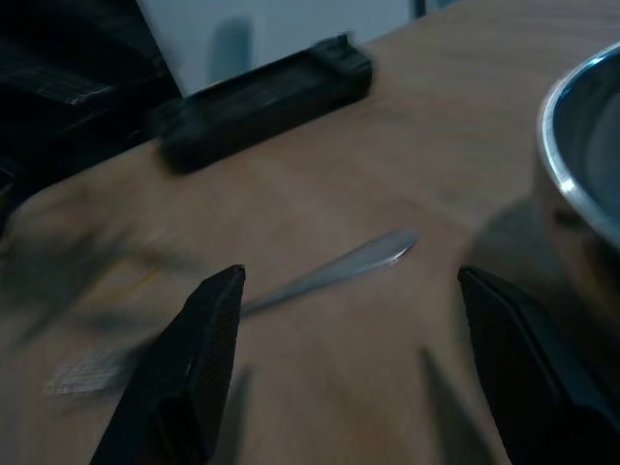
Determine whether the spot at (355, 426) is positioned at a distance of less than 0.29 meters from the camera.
Yes

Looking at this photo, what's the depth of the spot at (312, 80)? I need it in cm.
I'd say 33 centimeters.

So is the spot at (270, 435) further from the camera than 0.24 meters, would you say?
No

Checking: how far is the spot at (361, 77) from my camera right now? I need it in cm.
The depth is 33 centimeters.

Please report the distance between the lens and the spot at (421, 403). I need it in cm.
About 13 centimeters.

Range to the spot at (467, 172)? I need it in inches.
9 inches from the camera.

